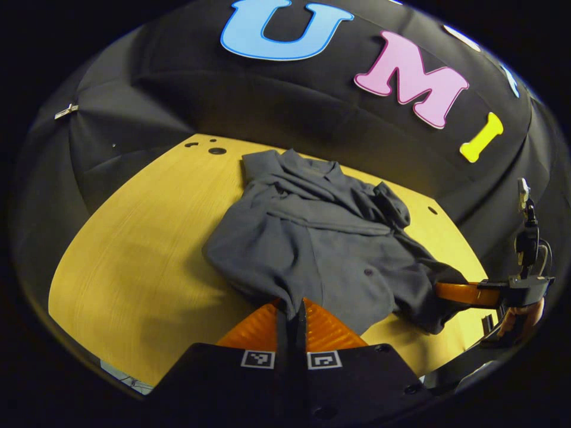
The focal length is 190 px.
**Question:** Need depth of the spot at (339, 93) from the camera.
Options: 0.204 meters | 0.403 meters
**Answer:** 0.403 meters

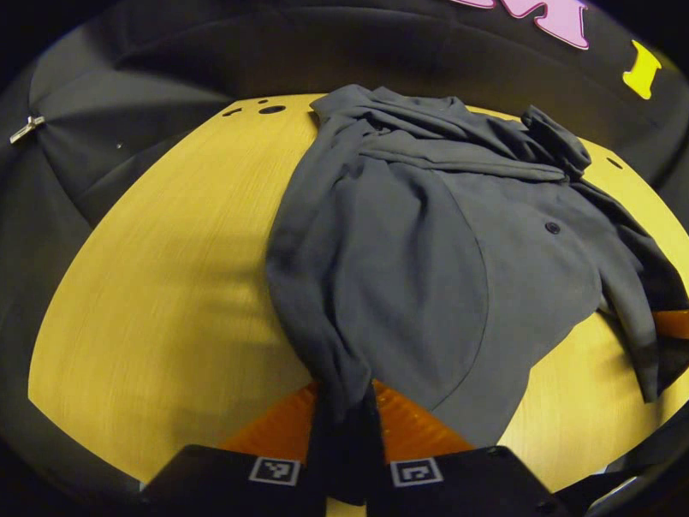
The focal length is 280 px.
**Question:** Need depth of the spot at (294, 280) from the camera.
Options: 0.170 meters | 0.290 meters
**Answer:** 0.170 meters

